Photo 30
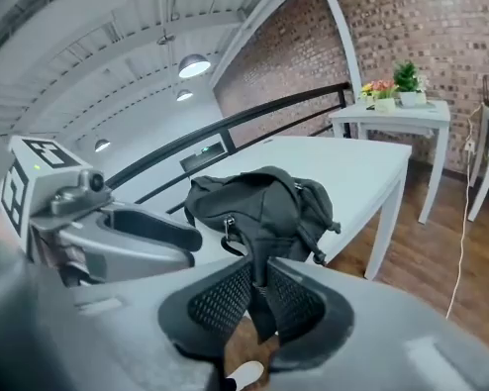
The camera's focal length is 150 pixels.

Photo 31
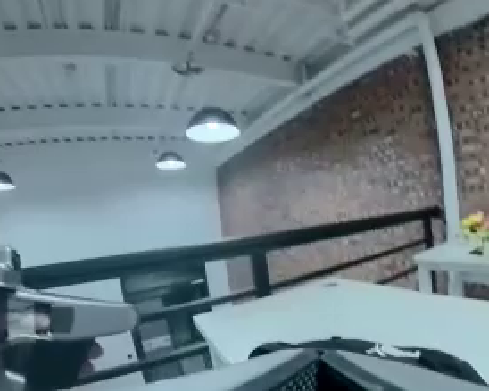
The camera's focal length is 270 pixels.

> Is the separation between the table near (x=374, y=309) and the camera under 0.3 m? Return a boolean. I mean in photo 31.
False
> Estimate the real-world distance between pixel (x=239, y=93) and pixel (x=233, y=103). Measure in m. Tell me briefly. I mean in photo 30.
Pixel (x=239, y=93) and pixel (x=233, y=103) sit about 0.77 m from each other.
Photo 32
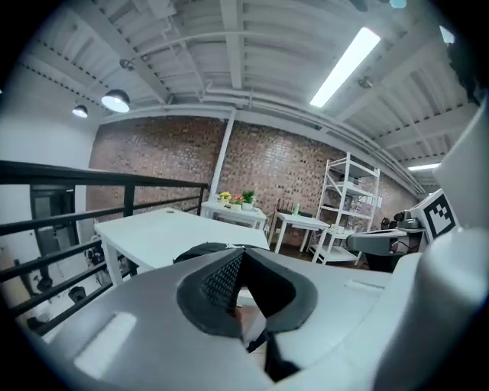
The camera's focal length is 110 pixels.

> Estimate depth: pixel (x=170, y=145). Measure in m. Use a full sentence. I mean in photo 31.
The distance between the camera and pixel (x=170, y=145) comes out to 5.96 m.
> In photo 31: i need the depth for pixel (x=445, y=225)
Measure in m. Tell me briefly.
From the lens, pixel (x=445, y=225) is about 1.69 m away.
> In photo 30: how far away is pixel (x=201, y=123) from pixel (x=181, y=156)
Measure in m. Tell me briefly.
From pixel (x=181, y=156) to pixel (x=201, y=123) it is 1.40 m.
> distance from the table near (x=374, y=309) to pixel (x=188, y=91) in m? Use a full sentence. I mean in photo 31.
The 3D distance between the table near (x=374, y=309) and pixel (x=188, y=91) comes to 4.00 m.
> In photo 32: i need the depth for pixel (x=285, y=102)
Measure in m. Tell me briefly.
Pixel (x=285, y=102) has a depth from the camera of 1.55 m.
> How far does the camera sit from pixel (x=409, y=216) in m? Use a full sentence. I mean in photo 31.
Seen from the camera, pixel (x=409, y=216) lies at a depth of 1.57 m.
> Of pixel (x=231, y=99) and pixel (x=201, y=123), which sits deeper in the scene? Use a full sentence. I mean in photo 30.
In terms of distance to the camera, between pixel (x=231, y=99) and pixel (x=201, y=123) the larger belongs to pixel (x=201, y=123).
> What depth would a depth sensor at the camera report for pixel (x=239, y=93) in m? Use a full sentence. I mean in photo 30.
The distance between the camera and pixel (x=239, y=93) comes out to 3.49 m.
